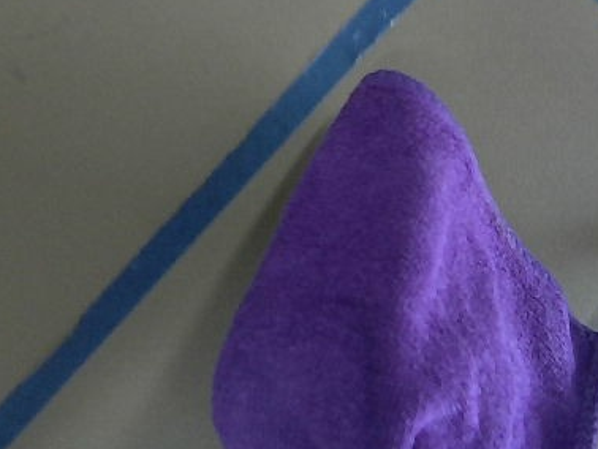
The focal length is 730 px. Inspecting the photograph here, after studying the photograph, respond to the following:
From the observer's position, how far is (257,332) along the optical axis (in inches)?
7.76

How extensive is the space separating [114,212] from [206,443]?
76mm

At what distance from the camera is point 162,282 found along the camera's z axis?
224mm

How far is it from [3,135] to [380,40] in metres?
0.11

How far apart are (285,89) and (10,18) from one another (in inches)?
3.12

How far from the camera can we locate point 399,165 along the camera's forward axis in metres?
0.20

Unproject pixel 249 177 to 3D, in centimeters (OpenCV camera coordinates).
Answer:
(-1.5, -1.4, 22.0)

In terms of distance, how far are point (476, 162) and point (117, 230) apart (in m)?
0.11

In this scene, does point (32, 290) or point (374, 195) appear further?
point (32, 290)

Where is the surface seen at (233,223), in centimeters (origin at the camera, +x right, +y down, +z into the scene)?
(-1.9, 0.0, 22.2)

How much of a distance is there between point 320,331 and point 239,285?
0.04 metres

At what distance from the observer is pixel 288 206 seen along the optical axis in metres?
0.21

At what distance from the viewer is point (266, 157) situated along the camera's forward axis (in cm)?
22.0

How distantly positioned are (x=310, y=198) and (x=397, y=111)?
36 millimetres

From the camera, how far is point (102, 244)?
0.22 meters

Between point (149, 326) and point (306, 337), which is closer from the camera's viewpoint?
point (306, 337)

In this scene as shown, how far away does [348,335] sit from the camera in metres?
0.18

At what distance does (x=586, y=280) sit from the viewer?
0.23 metres

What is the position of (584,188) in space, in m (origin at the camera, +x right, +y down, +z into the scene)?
(0.090, -0.011, 0.223)

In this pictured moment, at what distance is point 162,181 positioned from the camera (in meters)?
0.22

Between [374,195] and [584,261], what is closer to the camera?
[374,195]
